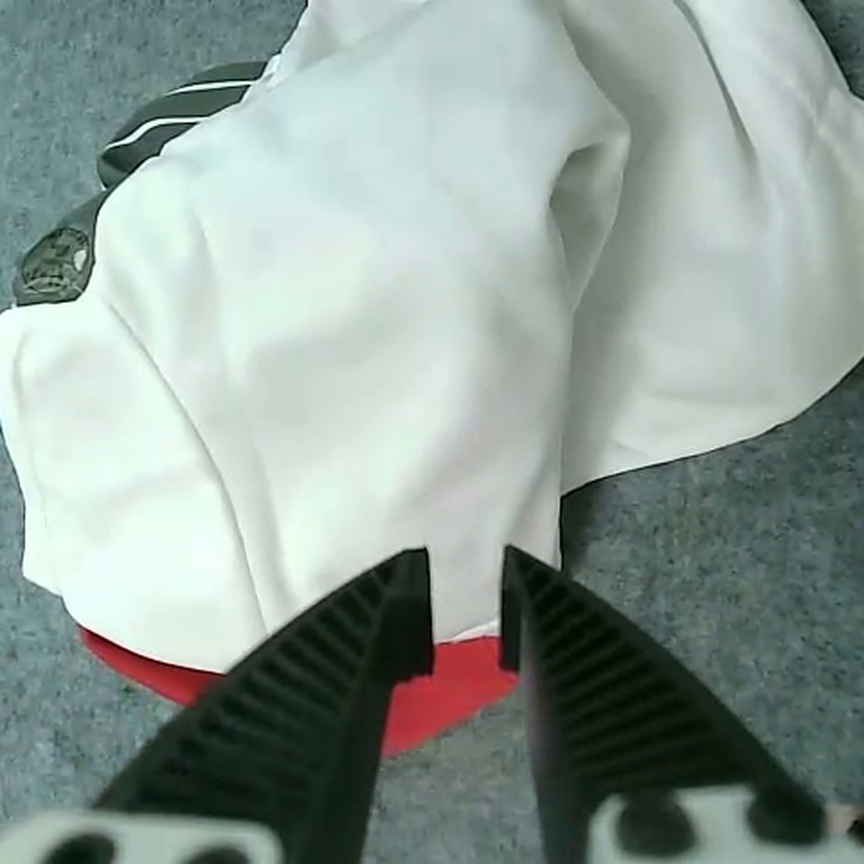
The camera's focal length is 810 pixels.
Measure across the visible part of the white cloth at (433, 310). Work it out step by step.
True span: about 15.6 cm
Edges: (238, 105), (593, 478)
Span in the image = sqrt((593 - 238)^2 + (478 - 105)^2) = 515 px
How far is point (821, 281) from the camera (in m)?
0.238
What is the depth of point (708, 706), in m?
0.092
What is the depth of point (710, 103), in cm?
23.5
